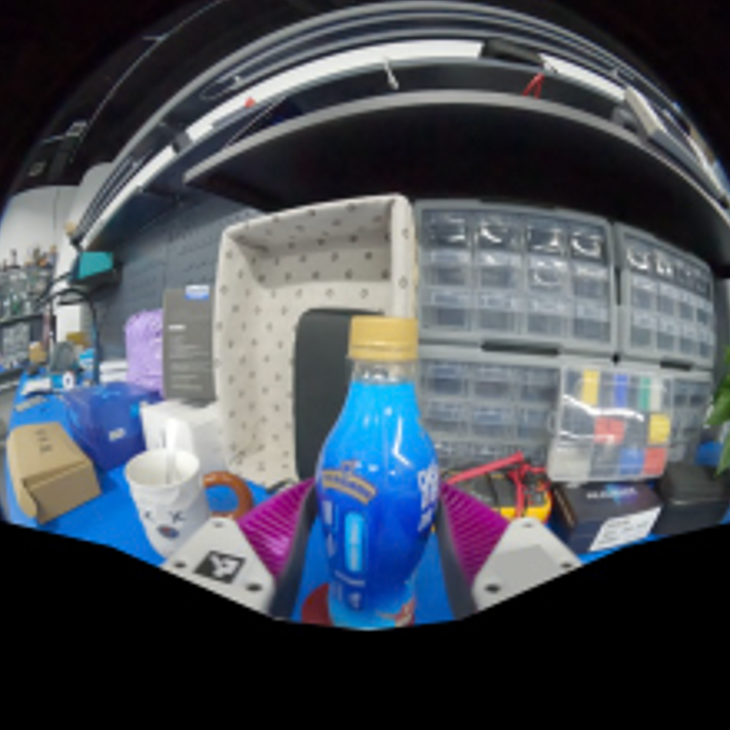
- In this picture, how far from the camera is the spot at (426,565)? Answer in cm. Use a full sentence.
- The distance between the lens and the spot at (426,565) is 21.8 centimetres.
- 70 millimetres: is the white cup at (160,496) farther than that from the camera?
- Yes
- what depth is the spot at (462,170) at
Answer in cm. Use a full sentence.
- The estimated depth of the spot at (462,170) from the camera is 31.3 centimetres.
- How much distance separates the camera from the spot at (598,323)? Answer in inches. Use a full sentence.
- From the viewpoint of this photo, the spot at (598,323) is 10.4 inches away.
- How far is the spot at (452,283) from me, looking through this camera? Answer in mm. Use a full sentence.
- From the viewpoint of this photo, the spot at (452,283) is 326 millimetres away.
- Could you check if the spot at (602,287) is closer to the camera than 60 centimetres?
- Yes
